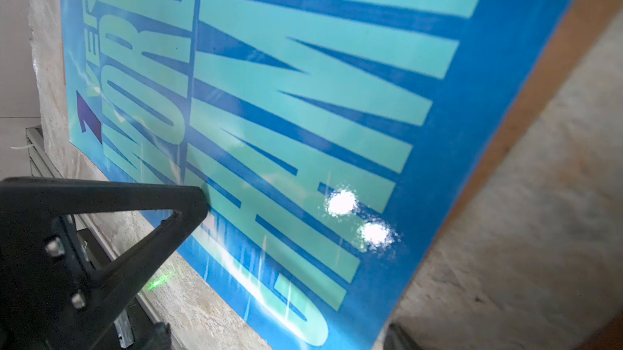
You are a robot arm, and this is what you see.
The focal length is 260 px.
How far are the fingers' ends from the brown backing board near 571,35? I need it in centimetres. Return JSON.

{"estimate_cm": 10.9}

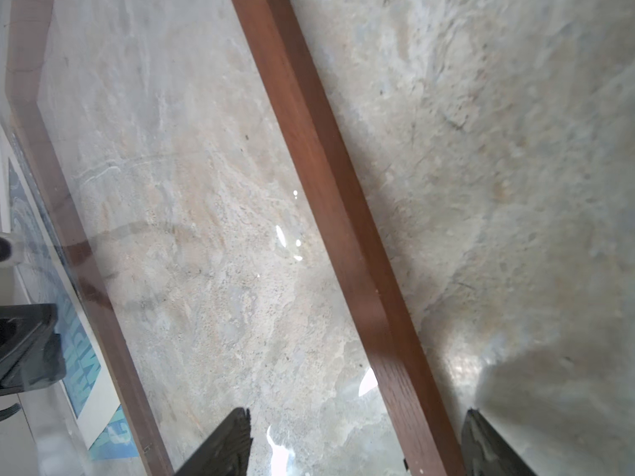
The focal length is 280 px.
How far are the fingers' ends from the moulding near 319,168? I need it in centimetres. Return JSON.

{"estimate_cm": 8.7}

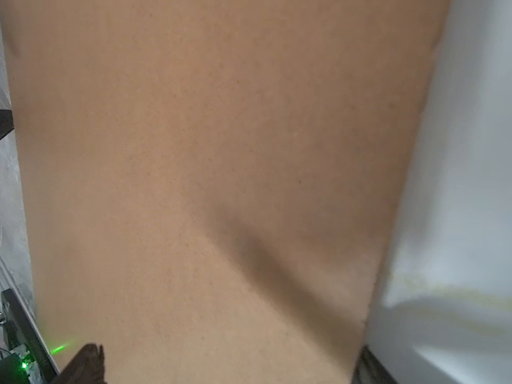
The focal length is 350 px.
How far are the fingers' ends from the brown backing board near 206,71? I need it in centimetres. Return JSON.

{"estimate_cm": 7.8}

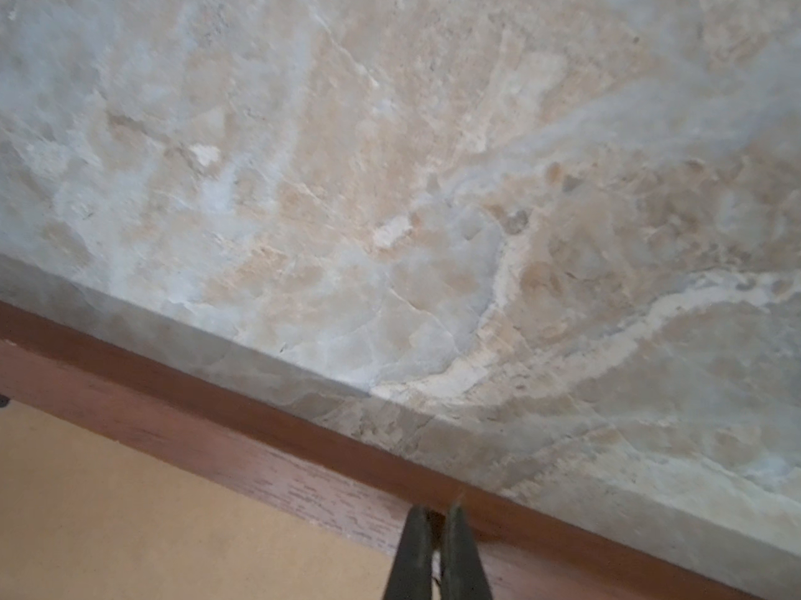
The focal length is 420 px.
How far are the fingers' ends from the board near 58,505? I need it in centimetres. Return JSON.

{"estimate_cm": 12.2}

